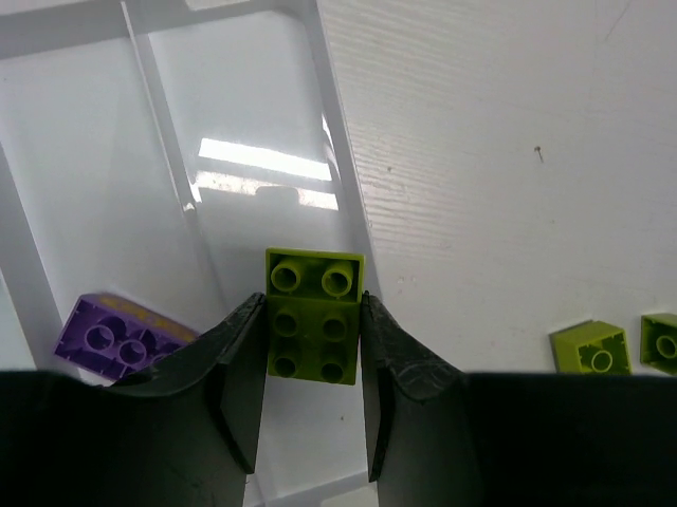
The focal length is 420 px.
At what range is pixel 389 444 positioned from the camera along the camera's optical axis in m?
0.072

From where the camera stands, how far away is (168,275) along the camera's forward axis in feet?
0.703

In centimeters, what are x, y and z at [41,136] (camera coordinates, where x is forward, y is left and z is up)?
(19.9, 14.0, 5.8)

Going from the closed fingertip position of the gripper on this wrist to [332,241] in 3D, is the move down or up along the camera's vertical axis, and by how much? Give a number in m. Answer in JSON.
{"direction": "up", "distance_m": 0.025}

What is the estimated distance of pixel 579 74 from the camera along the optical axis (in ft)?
0.770

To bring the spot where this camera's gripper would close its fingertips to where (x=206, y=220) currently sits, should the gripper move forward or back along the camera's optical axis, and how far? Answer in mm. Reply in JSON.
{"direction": "forward", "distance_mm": 65}

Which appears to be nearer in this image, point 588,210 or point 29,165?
point 29,165

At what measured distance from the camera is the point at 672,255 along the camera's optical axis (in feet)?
0.842

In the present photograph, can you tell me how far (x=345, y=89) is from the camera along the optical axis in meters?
0.219

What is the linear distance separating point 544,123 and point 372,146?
0.101m

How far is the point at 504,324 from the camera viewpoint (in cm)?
24.7

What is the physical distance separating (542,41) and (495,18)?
0.030m

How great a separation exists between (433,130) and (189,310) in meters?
0.163

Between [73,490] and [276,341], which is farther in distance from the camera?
[276,341]

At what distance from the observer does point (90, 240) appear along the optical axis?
0.207 meters

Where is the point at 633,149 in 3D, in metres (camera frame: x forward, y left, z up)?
(0.244, -0.180, 0.064)

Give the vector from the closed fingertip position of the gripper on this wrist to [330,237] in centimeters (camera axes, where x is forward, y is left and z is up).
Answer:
(7.4, -0.5, 2.8)

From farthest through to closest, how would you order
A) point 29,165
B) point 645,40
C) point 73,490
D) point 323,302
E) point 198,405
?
point 645,40, point 29,165, point 323,302, point 198,405, point 73,490

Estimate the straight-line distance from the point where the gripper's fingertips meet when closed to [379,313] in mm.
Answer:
34

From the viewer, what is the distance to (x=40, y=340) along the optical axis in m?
0.190

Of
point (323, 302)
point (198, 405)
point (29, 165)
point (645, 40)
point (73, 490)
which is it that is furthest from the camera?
point (645, 40)

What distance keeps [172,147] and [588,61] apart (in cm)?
23.5

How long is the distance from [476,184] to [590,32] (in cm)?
10.8

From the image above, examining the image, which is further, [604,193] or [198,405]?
[604,193]

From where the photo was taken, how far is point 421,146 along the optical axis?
22.7 centimetres

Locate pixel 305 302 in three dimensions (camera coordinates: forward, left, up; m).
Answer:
(0.139, 0.008, -0.015)

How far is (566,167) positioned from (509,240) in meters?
0.054
